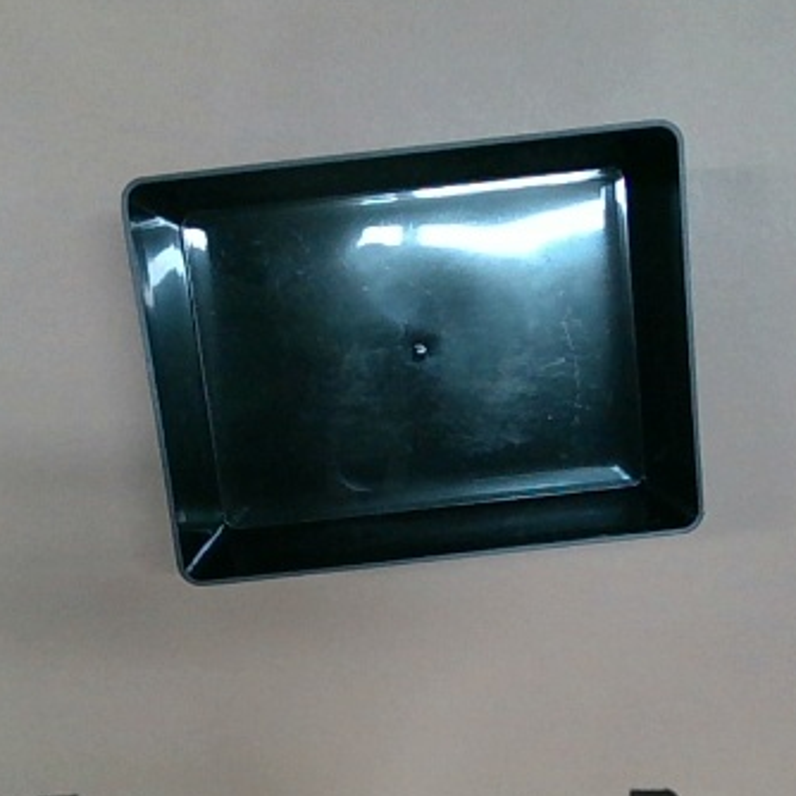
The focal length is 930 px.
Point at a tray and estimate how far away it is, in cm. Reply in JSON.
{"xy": [420, 353], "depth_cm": 64.0}
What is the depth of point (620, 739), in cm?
68.8
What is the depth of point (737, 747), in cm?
69.0
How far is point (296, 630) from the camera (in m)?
0.674
